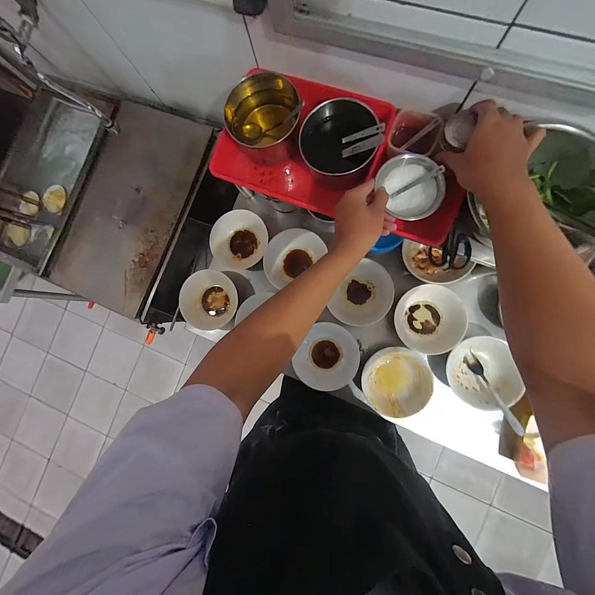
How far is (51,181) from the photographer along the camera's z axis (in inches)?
35.18

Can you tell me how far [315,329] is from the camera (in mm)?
655

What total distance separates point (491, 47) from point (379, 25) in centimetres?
15.8

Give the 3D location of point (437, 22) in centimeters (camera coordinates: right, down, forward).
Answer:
(19.6, -38.5, 36.9)

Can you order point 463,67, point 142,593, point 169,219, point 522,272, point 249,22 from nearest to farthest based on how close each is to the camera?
1. point 142,593
2. point 522,272
3. point 463,67
4. point 249,22
5. point 169,219

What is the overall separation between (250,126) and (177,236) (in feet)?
1.286

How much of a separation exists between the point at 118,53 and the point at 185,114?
19.0 centimetres

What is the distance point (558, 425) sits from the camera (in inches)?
10.69

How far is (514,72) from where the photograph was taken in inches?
14.45

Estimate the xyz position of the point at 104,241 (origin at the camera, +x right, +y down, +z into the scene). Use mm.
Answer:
(-582, -169, 795)

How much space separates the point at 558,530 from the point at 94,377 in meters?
2.099

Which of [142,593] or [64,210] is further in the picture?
[64,210]

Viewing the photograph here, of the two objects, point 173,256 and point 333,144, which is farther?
point 173,256

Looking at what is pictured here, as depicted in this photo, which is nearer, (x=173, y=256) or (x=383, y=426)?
(x=383, y=426)

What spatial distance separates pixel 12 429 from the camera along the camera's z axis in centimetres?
185.9

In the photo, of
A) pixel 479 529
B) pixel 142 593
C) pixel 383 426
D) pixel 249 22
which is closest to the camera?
pixel 142 593

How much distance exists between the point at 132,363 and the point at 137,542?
1758 mm

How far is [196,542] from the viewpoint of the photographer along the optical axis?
7.89 inches

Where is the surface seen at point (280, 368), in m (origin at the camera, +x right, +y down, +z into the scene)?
(-0.024, 0.099, 0.368)

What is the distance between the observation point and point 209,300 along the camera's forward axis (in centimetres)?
70.8

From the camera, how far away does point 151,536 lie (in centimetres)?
18.3

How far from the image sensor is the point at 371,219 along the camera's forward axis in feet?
1.320

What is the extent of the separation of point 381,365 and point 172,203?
2.372 feet
